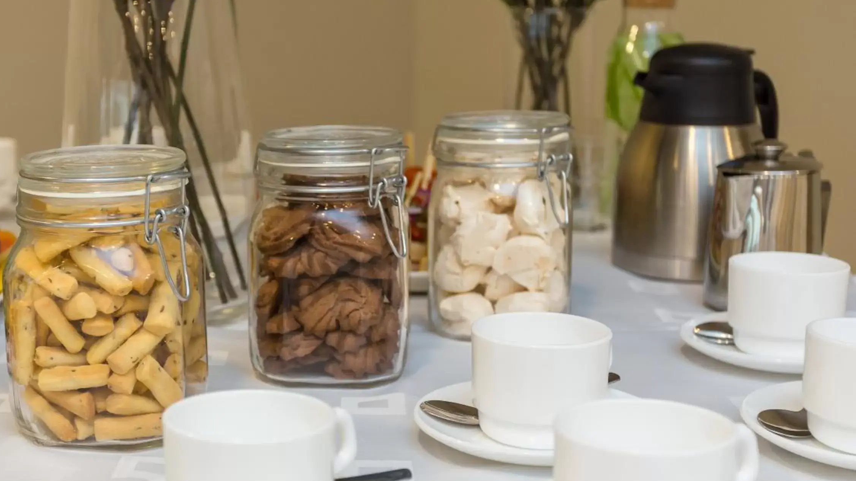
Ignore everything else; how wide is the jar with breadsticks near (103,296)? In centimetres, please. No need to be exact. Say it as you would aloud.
Eleven centimetres

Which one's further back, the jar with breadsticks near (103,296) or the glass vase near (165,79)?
The glass vase

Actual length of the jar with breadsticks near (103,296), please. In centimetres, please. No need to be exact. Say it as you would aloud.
Seventeen centimetres

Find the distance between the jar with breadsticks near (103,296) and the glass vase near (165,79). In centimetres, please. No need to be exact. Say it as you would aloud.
Twenty-nine centimetres

